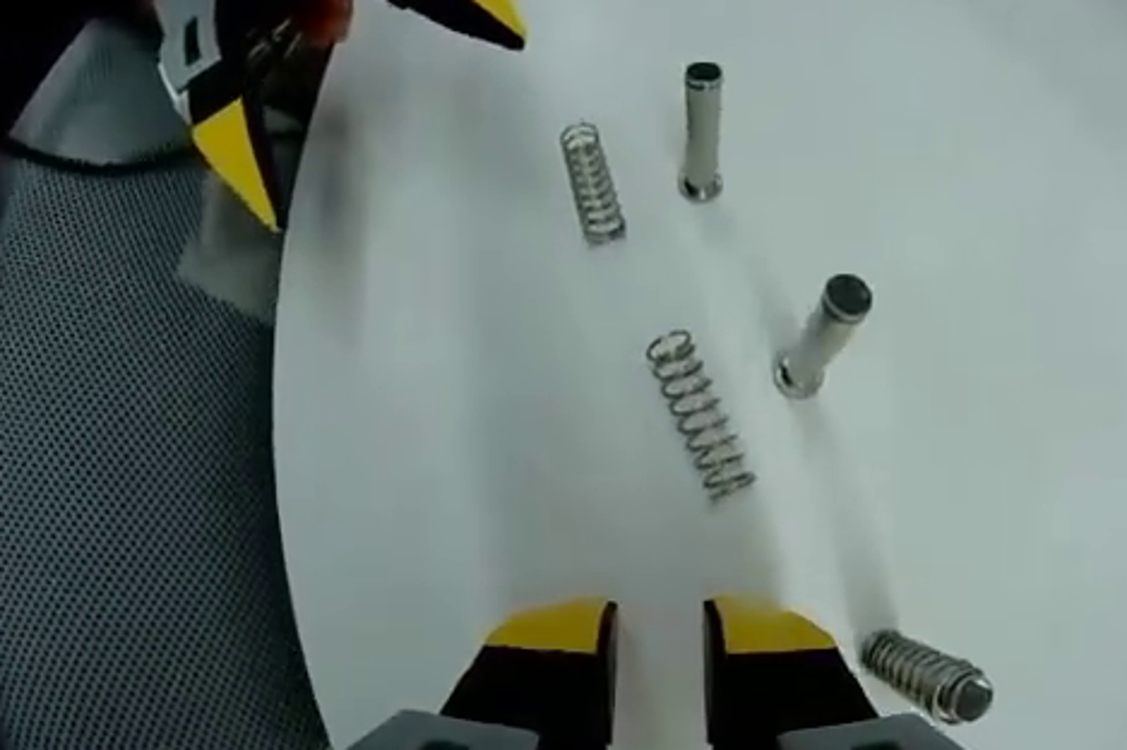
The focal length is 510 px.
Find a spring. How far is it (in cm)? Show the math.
Pixel: (714, 450)
Opposite edges: (663, 335), (733, 490)
Size in pixels = √((733 - 663)² + (490 - 335)²) = 170 px
Real size ≈ 5.6 cm
Distance = focal length × real size / size in pixels = 510 × 5.6 / 170 = 16.8 cm
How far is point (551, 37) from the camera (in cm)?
23.0
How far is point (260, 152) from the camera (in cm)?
11.7
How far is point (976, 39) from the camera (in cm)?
22.2
